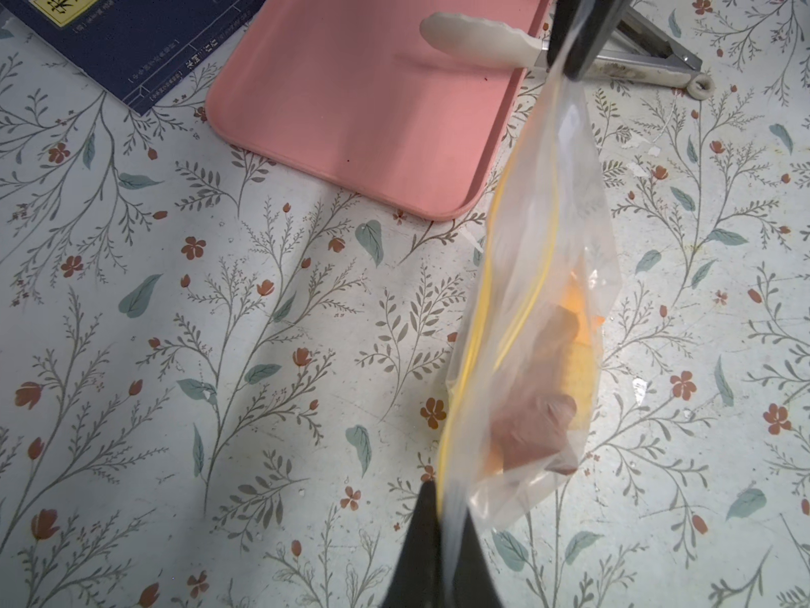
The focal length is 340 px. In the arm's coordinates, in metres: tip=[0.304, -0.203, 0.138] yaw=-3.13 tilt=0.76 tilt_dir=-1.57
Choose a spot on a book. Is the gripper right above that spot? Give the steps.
Book: at (136, 45)
Spot straight below the gripper: (437, 449)
Gap right in the picture: about -0.239 m
Gap up in the picture: about 0.283 m
Picture right, in the arm's axes = (cos(yaw), sin(yaw)) = (cos(-3.13), sin(-3.13)) = (-1.000, -0.012)
Picture up, in the arm's axes = (-sin(yaw), cos(yaw)) = (0.012, -1.000)
Move = gap right * picture right + gap up * picture up = -0.239 * (-1.000, -0.012) + 0.283 * (0.012, -1.000) = (0.242, -0.280) m
Goal = tip + move = (0.304, -0.203) + (0.242, -0.280) = (0.546, -0.483) m
Length of the move = sqrt(0.242^2 + (-0.280)^2) = 0.370 m
Lined up (within 0.02 m)? 0.370 >= 0.02, so no
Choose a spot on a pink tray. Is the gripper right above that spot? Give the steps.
Pink tray: at (335, 93)
Spot straight below the gripper: (437, 449)
Gap right in the picture: about -0.082 m
Gap up in the picture: about 0.250 m
Picture right, in the arm's axes = (cos(yaw), sin(yaw)) = (cos(-3.13), sin(-3.13)) = (-1.000, -0.012)
Picture up, in the arm's axes = (-sin(yaw), cos(yaw)) = (0.012, -1.000)
Move = gap right * picture right + gap up * picture up = -0.082 * (-1.000, -0.012) + 0.250 * (0.012, -1.000) = (0.085, -0.249) m
Goal = tip + move = (0.304, -0.203) + (0.085, -0.249) = (0.389, -0.452) m
Length of the move = sqrt(0.085^2 + (-0.249)^2) = 0.263 m
Lined up (within 0.02 m)? 0.263 >= 0.02, so no
